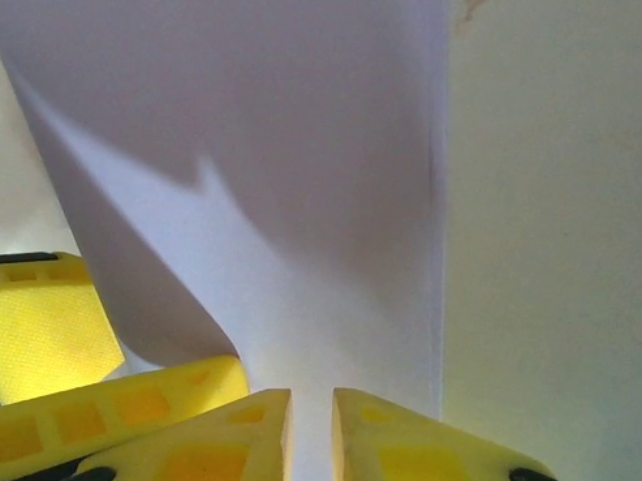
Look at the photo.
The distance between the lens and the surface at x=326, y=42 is 6.8 centimeters.
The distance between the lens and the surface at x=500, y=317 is 6.9 centimeters.
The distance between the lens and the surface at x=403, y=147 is 6.8 centimeters.
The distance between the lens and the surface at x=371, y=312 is 8.7 centimeters.
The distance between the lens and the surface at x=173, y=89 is 9.5 centimeters.
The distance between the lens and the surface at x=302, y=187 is 8.5 centimeters.
